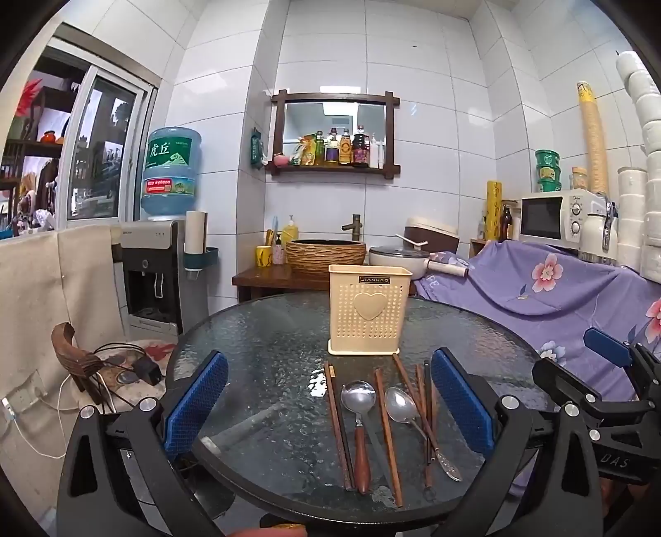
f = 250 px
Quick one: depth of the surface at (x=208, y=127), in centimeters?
97.6
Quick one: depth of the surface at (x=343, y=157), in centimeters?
129.1
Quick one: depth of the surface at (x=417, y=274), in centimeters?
104.6
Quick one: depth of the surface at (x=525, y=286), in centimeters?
80.8
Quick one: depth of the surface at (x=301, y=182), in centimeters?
141.1
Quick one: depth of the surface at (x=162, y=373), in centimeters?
46.6
